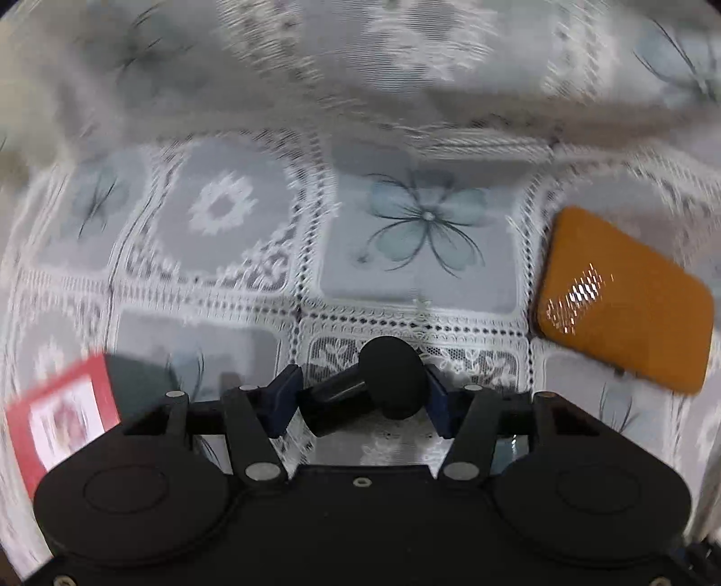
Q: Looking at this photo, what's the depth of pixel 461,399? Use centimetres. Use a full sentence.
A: The distance between the camera and pixel 461,399 comes out to 10.1 centimetres.
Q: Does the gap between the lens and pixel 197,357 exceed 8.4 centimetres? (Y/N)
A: Y
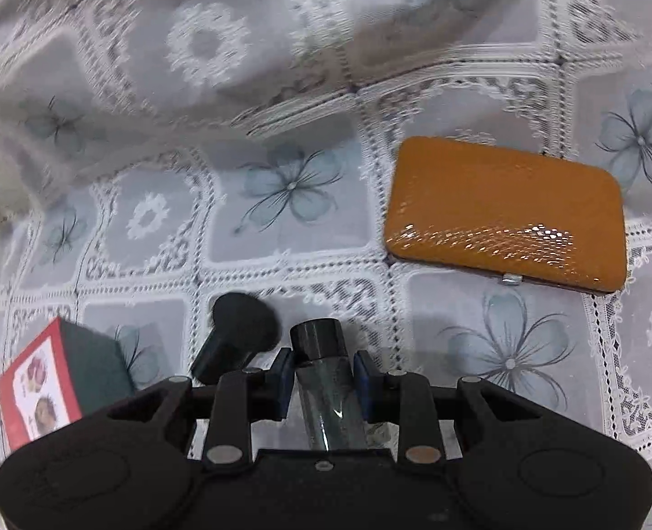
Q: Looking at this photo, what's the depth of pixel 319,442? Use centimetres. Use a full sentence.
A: The distance between the camera and pixel 319,442 comes out to 13.0 centimetres.
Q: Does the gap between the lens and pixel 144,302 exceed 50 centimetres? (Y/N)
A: N
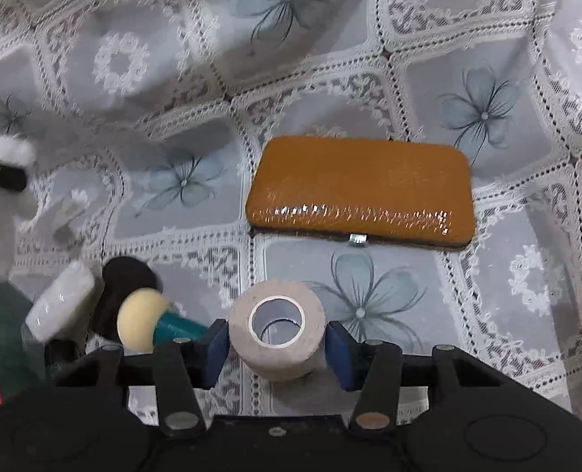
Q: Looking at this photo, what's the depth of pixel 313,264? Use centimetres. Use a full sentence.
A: The distance between the camera and pixel 313,264 comes out to 20.2 centimetres.
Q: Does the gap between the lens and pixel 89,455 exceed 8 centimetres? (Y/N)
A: N
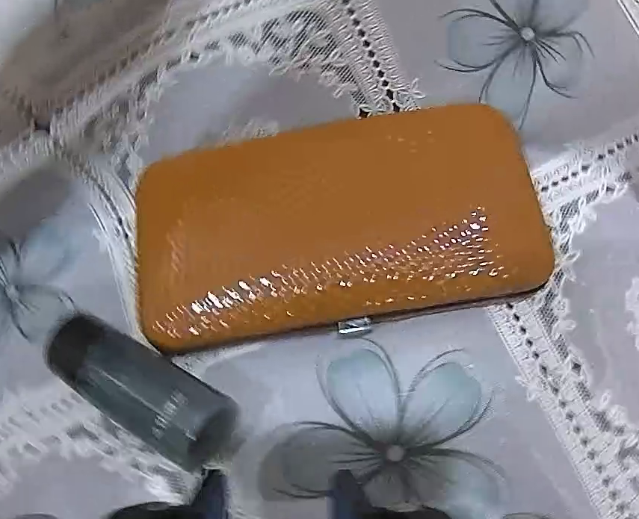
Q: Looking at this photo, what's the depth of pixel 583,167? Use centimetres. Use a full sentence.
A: The distance between the camera and pixel 583,167 comes out to 19.5 centimetres.
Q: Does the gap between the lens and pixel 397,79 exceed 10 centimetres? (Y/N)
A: Y
